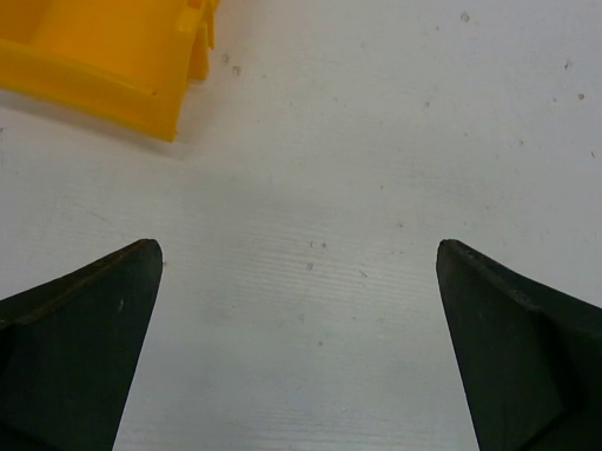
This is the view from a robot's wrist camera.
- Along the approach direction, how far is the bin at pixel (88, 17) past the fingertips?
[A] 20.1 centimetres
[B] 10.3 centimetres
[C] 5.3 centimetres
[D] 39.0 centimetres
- [A]
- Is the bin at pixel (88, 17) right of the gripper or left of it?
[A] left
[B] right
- [A]
